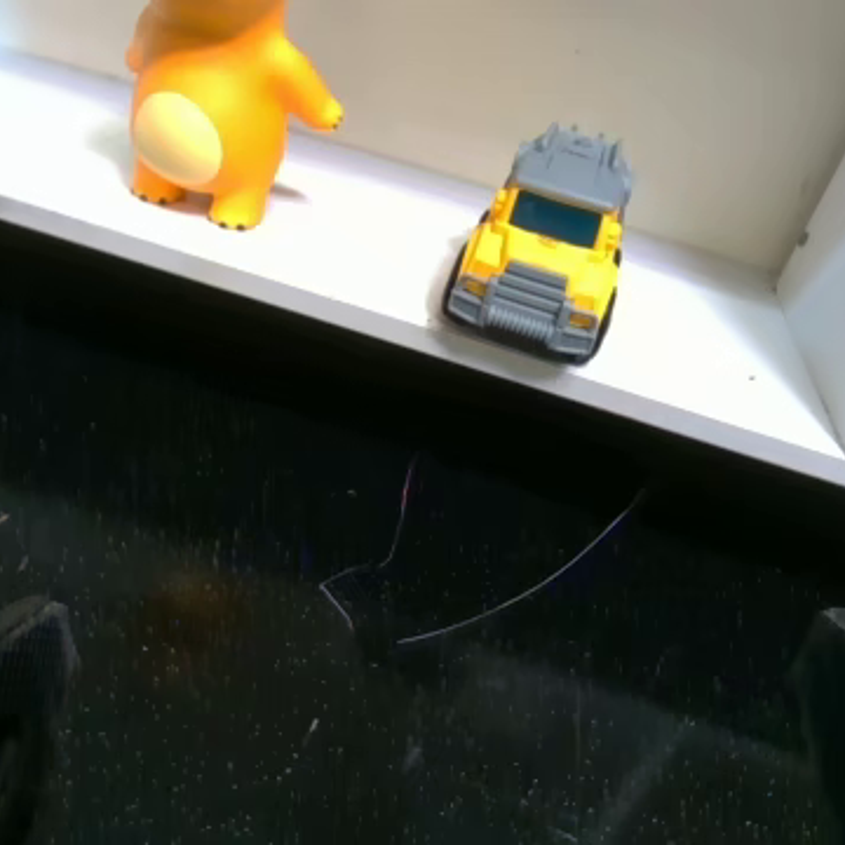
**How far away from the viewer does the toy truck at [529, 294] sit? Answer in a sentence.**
The range from the camera to the toy truck at [529, 294] is 10.4 in.

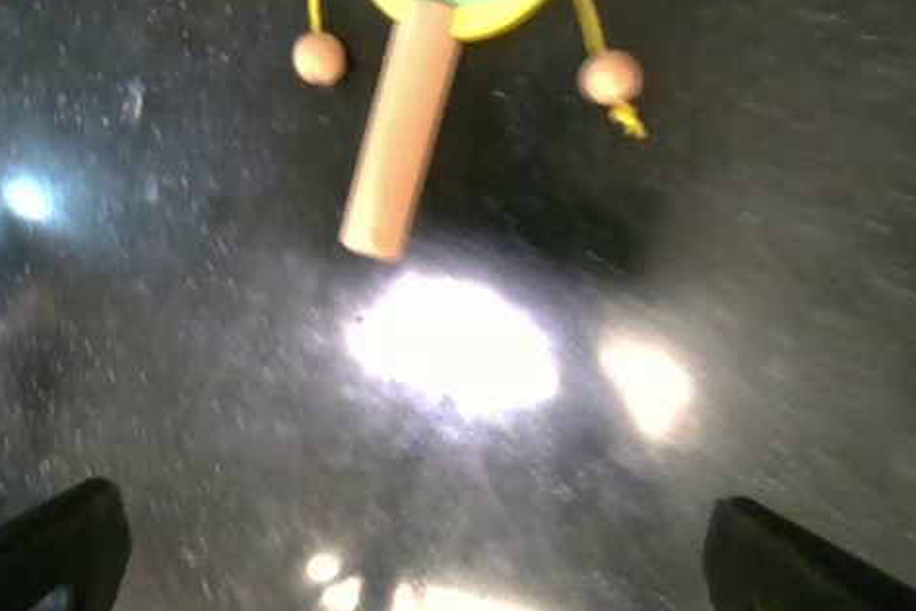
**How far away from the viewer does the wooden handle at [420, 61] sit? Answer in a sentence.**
The range from the camera to the wooden handle at [420, 61] is 5.3 in.

